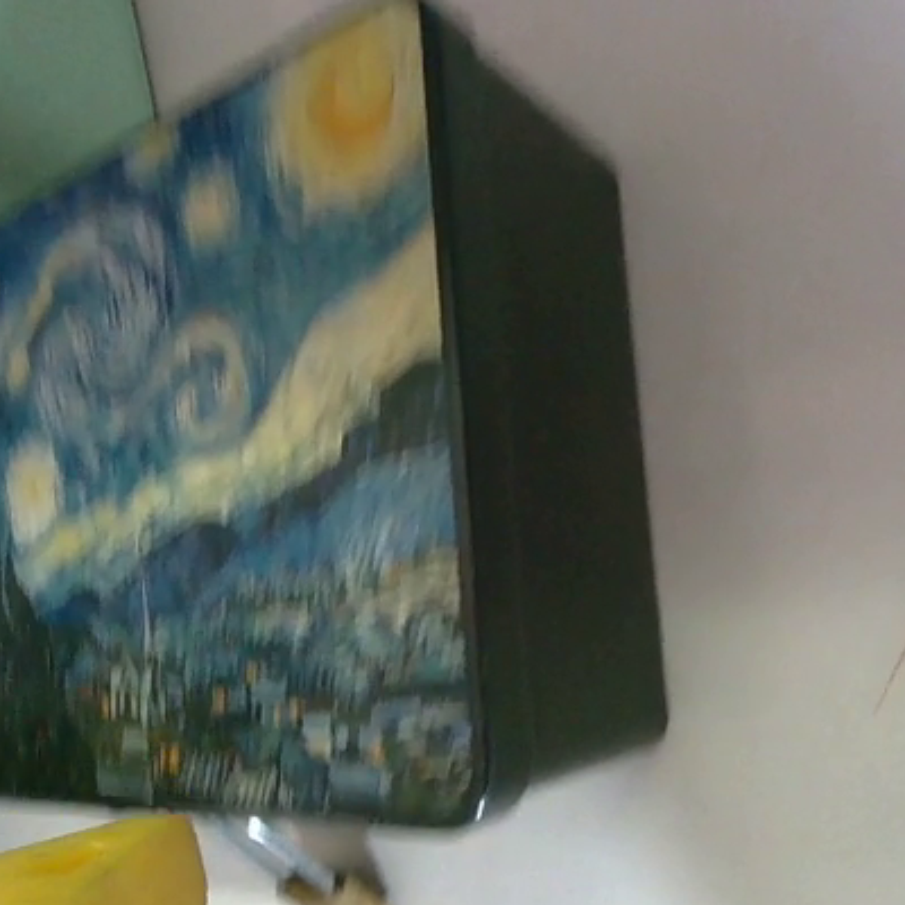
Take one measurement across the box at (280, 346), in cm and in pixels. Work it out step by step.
True span ≈ 17.0 cm
Endpoints: (278, 56), (284, 812)
Span in pixels = sqrt((284 - 278)^2 + (812 - 56)^2) = 756 px
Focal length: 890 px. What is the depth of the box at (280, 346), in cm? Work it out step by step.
Distance from the camera = focal length * true span / span in pixels = 890 * 17.0 / 756 = 20.0 cm
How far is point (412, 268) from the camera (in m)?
0.178
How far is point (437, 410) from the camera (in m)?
0.173
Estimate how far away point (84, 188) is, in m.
0.243
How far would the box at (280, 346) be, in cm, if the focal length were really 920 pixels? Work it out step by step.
Distance from the camera = focal length * true span / span in pixels = 920 * 17.0 / 756 = 20.7 cm
